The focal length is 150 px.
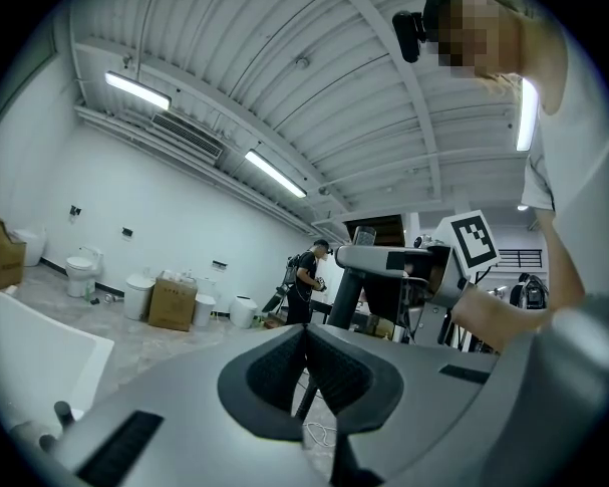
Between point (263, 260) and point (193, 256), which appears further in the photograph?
point (263, 260)

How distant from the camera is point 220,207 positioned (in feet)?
9.102

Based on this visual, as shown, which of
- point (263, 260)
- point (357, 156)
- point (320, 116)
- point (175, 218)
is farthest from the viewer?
point (263, 260)

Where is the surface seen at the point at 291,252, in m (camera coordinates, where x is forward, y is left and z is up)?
(4.069, 0.353, -0.244)

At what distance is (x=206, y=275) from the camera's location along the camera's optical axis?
8.408ft

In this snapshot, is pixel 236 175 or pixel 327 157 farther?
pixel 236 175

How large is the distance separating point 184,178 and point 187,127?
98.1cm

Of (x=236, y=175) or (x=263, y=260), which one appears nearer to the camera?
(x=236, y=175)

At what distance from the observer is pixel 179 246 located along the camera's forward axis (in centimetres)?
224.0

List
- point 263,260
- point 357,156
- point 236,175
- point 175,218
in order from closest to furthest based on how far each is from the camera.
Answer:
point 357,156 → point 175,218 → point 236,175 → point 263,260

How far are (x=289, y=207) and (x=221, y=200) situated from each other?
1674 mm

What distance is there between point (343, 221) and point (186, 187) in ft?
10.749

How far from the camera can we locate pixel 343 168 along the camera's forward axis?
2214mm

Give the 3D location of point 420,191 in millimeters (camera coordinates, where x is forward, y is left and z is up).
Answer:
(2108, -1937, 885)

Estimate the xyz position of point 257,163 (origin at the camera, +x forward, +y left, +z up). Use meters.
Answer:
(1.971, 0.666, 1.148)

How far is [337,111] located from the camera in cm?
138.3

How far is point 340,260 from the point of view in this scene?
18.4 cm

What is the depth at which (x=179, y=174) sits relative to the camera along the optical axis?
218.1 cm

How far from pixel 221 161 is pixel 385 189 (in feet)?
10.146

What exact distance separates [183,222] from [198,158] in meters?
1.153

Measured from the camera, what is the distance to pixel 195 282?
2.075m

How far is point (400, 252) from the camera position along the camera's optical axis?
14.6 cm

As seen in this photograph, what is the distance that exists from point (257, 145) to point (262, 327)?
3.386 metres
